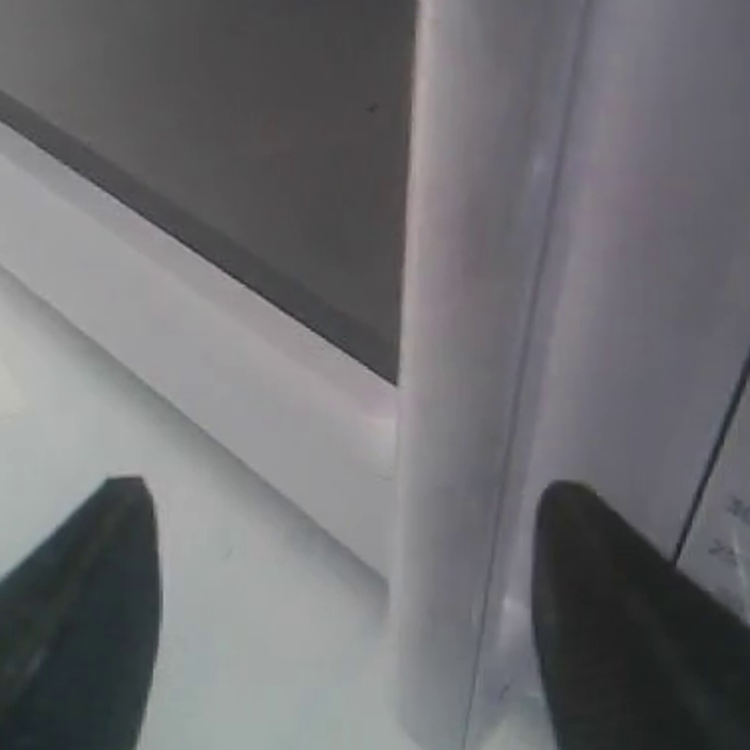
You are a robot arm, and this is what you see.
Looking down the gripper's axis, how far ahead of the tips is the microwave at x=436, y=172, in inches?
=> 1.0 inches or so.
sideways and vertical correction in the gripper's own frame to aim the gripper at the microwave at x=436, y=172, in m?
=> It's 0.014 meters right and 0.042 meters up.
